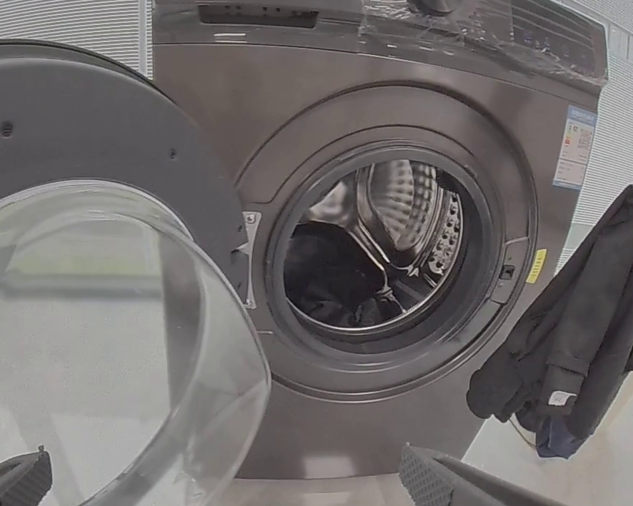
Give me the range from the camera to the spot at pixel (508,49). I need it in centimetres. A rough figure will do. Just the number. 39
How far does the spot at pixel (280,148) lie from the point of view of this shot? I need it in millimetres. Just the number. 403
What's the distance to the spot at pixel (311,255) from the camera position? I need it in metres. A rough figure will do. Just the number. 0.79
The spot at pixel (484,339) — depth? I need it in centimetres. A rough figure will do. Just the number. 58
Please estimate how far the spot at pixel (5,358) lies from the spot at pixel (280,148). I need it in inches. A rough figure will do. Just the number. 13
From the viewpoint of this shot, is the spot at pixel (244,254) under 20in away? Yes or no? yes
